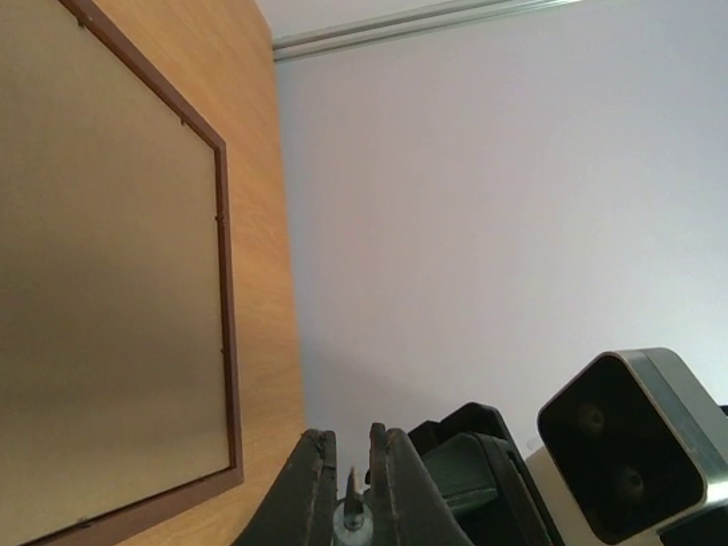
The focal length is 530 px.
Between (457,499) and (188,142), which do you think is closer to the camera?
(457,499)

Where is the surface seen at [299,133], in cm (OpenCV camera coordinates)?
(-10.6, -22.8, 85.3)

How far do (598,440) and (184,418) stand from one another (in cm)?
33.0

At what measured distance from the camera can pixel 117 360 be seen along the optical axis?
1.078 ft

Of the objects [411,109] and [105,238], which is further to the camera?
[411,109]

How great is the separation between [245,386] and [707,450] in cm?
46.5

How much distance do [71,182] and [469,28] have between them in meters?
0.71

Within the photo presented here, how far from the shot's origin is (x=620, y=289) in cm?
72.7

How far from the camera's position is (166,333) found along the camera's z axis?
39.3 centimetres

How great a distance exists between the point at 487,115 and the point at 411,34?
18.9cm

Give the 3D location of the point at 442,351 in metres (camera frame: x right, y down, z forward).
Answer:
(0.112, 0.112, 0.756)

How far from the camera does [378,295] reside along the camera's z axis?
2.573ft

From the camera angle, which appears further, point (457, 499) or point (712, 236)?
point (712, 236)

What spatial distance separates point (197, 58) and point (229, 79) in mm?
91

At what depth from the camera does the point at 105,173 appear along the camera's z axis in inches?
13.58

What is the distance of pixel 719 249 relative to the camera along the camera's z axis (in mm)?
711

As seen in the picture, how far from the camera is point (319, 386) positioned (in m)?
0.78

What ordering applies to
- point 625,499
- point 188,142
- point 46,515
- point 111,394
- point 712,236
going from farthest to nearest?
point 712,236
point 188,142
point 111,394
point 46,515
point 625,499

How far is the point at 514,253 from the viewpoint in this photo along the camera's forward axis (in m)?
0.76

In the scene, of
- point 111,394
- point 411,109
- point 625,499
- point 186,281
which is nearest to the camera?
point 625,499

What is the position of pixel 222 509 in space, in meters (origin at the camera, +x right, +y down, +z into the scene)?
(-0.123, 0.206, 0.451)

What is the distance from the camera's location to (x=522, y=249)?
2.500 ft

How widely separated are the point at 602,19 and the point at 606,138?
7.57 inches
